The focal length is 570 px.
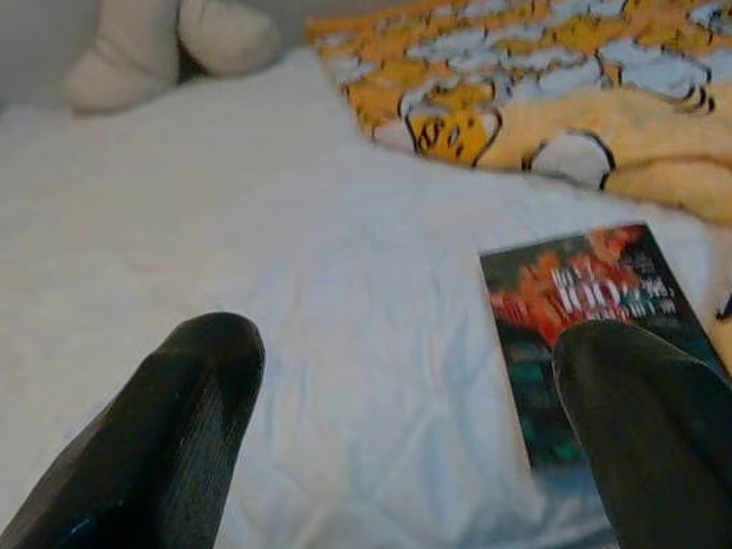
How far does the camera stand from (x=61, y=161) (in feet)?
3.13

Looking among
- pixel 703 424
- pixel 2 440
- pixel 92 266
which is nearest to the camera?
pixel 703 424

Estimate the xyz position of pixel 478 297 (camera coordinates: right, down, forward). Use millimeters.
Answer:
(92, 19, 462)

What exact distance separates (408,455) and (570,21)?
0.92 m

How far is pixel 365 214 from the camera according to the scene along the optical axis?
613 millimetres

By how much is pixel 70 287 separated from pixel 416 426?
0.43m

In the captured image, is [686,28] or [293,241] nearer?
[293,241]

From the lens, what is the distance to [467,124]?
0.67 meters

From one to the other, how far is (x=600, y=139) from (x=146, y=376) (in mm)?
553

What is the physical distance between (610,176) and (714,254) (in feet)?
0.42

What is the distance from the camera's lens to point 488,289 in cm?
45.4

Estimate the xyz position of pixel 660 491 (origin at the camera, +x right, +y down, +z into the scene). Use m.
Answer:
(0.037, 0.027, 0.071)

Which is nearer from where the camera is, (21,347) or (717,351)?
(717,351)

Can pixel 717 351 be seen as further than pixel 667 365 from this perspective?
Yes

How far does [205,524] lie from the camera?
0.08 meters

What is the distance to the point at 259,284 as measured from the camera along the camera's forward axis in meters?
0.54

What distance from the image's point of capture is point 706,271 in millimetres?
431

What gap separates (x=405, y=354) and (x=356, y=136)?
44.3 centimetres

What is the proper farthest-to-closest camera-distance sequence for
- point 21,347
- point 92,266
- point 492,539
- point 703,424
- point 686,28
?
point 686,28 → point 92,266 → point 21,347 → point 492,539 → point 703,424

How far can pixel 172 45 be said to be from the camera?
1176mm

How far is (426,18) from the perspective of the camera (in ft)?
4.01

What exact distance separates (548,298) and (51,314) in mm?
477

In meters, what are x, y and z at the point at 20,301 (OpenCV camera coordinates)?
(-0.371, 0.029, 0.602)
